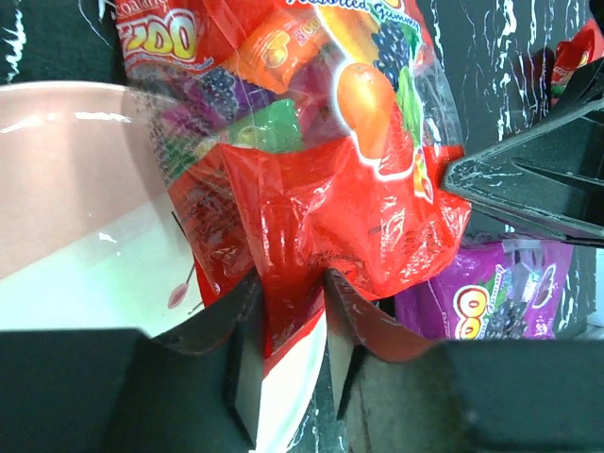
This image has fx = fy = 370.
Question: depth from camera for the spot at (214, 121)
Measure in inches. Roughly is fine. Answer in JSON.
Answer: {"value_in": 5}

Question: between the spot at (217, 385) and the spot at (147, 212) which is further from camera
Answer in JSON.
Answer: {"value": "spot at (147, 212)"}

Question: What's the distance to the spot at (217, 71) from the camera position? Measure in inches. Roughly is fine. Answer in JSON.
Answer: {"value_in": 5}

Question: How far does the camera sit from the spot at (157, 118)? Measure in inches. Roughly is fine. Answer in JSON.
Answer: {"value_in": 6}

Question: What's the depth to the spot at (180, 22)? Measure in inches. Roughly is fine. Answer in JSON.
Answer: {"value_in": 6}

